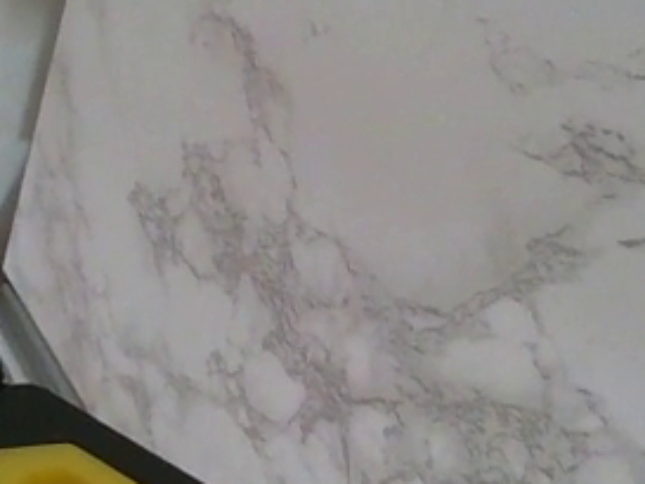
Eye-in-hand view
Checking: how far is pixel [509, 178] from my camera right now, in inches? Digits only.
10.4
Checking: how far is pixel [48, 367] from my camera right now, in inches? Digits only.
20.7
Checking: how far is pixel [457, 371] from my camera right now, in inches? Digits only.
10.6
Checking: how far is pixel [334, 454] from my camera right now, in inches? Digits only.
12.1
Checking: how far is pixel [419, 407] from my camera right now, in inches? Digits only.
11.0
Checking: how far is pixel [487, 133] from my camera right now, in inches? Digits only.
10.7
